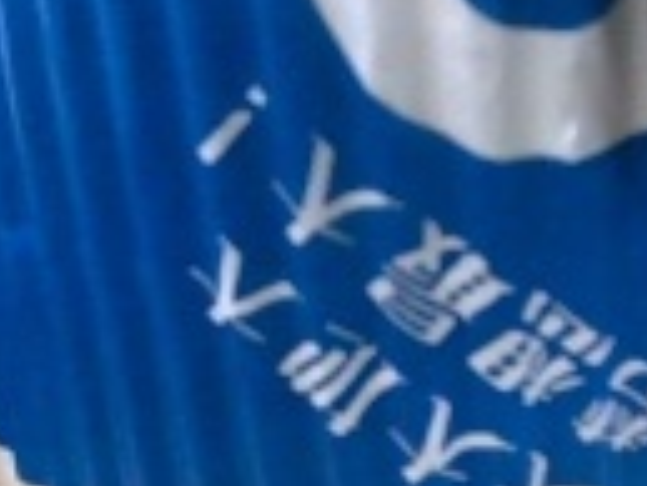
camera to pixel [193, 52] distance pls
Report lengths in centimeters. Number only.
5.2
What depth does the camera see pixel [333, 127] at in centimeters? Number only.
5.3
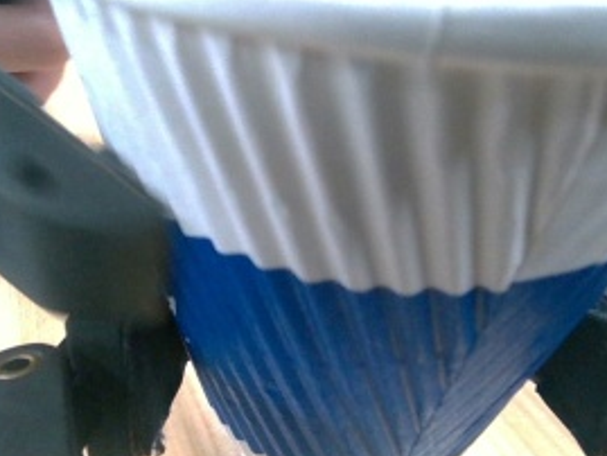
camera to pixel [472, 195] distance pls
Report lengths in centimeters. Number only.
3.9
What depth does the camera see pixel [125, 375] at in centimeters? Number only.
6.7
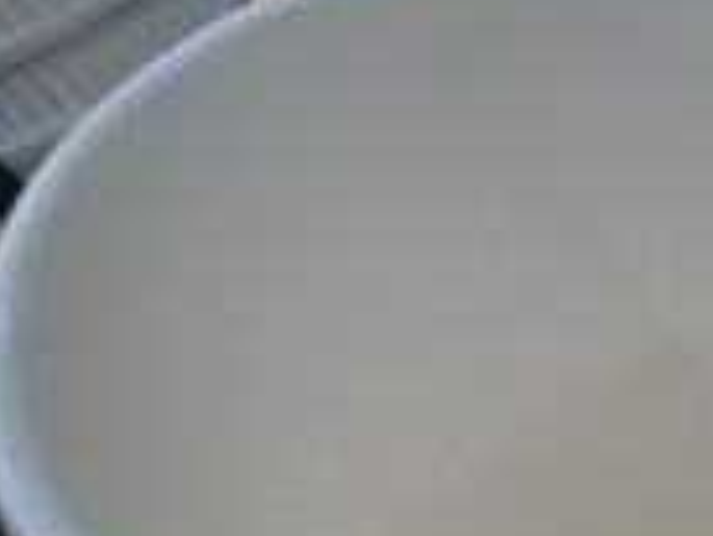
camera to pixel [18, 309] distance pls
Report lengths in centimeters. Number only.
7.7
What depth does the camera see pixel [668, 372] at in centimeters? Number only.
11.4
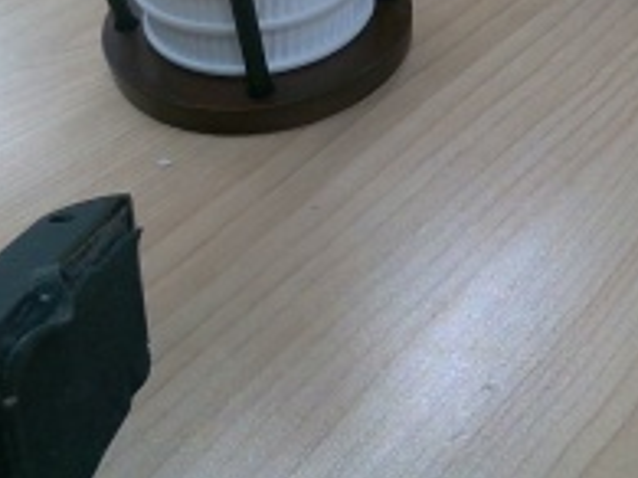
camera to pixel [325, 397] distance pls
Report lengths in centimeters. Number only.
16.3
What depth does the camera see pixel [116, 126] at in centimeters? Number only.
23.3
